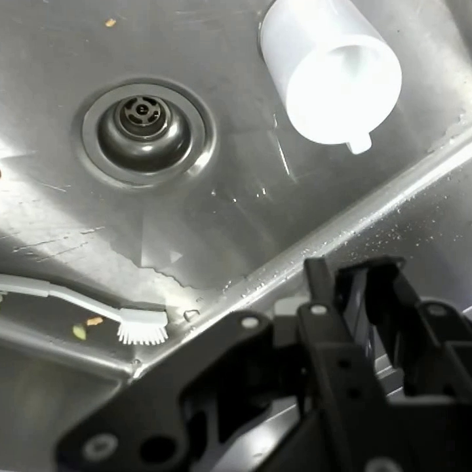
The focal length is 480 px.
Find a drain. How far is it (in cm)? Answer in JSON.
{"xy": [147, 139], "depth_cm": 45.9}
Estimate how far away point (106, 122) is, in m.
0.433
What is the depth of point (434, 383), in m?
0.108
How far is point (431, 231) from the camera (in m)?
0.511
